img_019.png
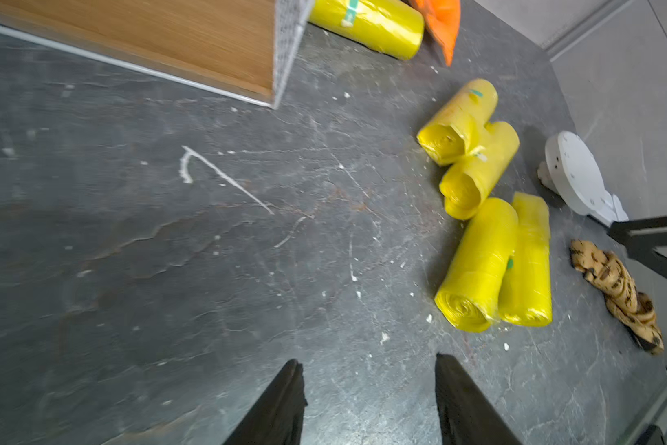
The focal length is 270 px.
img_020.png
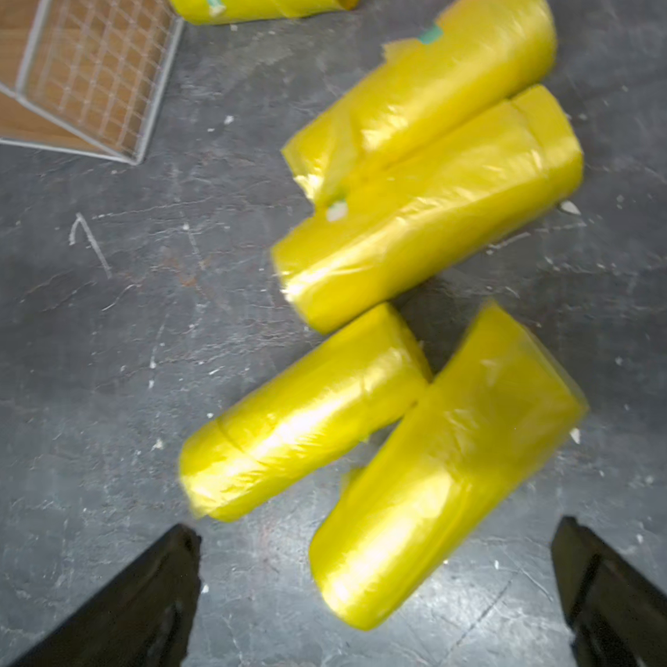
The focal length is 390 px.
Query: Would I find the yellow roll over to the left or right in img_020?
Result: right
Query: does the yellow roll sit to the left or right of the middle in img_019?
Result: right
